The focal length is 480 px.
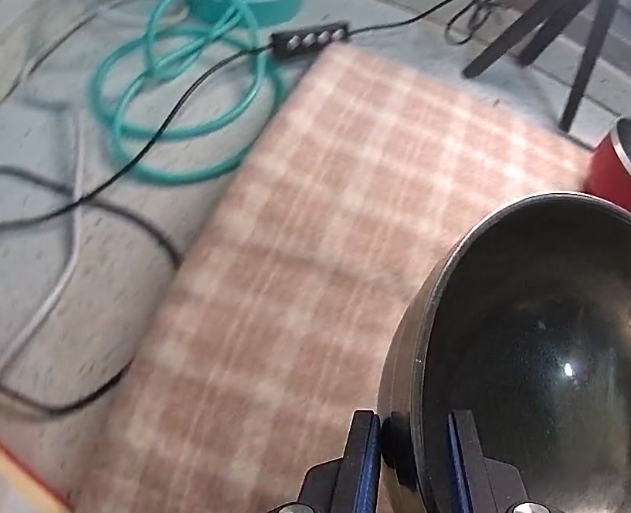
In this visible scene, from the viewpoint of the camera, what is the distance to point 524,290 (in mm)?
151

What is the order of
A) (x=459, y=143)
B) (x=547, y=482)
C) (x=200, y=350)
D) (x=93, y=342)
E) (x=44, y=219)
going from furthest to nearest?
1. (x=459, y=143)
2. (x=44, y=219)
3. (x=93, y=342)
4. (x=200, y=350)
5. (x=547, y=482)

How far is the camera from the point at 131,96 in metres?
0.319

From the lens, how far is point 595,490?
0.134 metres

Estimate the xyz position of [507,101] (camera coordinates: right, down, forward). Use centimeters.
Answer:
(17.4, -15.0, 40.3)

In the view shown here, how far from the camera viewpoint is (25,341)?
0.223m

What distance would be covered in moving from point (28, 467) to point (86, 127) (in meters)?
0.219

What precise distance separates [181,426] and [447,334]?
0.124 metres

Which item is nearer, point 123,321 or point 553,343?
point 553,343

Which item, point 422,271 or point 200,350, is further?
point 422,271

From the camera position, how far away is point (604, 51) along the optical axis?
0.406m

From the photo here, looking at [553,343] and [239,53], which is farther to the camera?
[239,53]

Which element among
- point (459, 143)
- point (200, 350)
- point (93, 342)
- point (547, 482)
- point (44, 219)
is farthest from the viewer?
point (459, 143)

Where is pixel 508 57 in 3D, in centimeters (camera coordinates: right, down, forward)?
(19.6, -21.9, 44.7)

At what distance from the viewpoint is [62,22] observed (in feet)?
1.081

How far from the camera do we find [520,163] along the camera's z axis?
12.33 inches

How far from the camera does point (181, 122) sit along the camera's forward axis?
315 mm

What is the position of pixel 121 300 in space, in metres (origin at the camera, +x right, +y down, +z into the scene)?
(-0.108, 0.021, 0.246)

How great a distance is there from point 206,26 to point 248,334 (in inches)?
11.10

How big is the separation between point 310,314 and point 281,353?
0.081 ft

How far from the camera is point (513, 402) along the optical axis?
143 millimetres

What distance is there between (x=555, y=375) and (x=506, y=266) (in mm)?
45

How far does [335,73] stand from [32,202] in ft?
0.718
